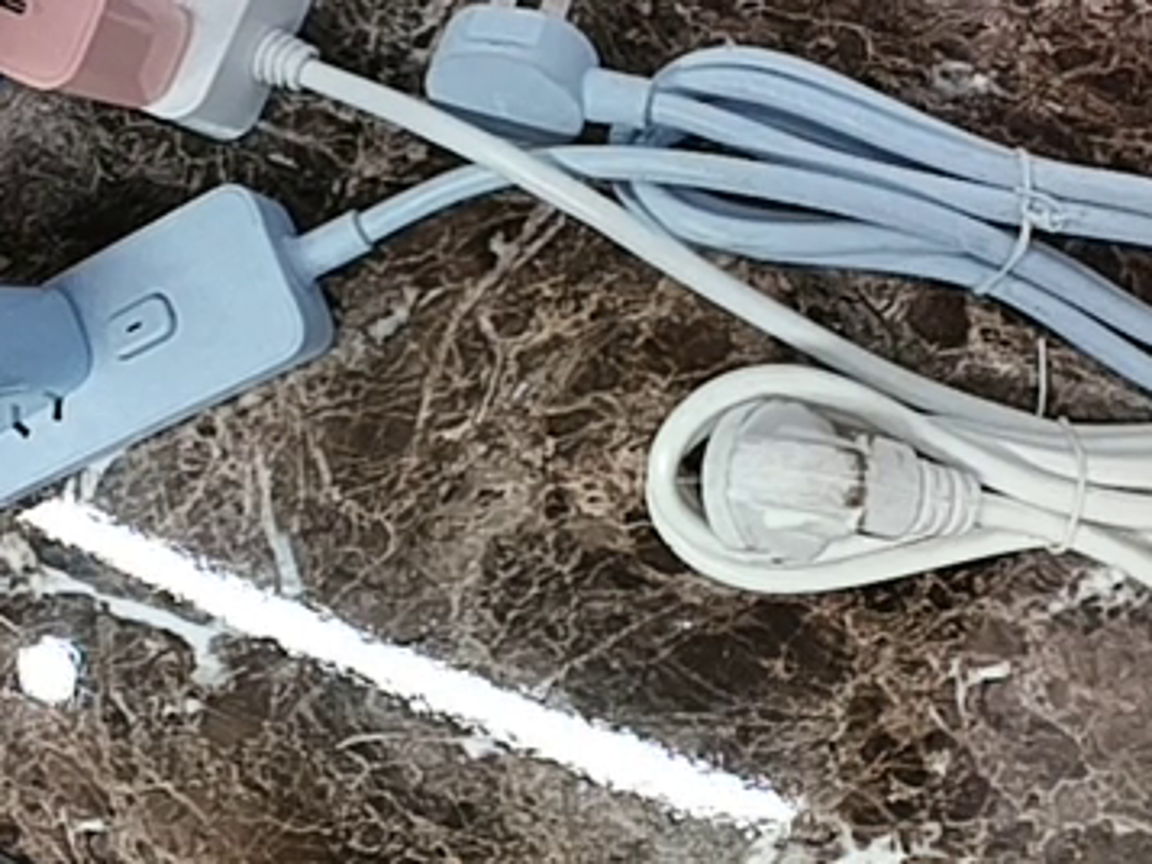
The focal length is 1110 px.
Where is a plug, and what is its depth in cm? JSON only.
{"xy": [514, 66], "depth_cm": 22.6}
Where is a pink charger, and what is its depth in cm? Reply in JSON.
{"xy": [20, 8], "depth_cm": 20.2}
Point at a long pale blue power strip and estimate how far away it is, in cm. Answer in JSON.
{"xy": [185, 330], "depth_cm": 24.9}
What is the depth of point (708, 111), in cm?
23.2
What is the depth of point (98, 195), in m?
0.282
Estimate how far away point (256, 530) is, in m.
0.278
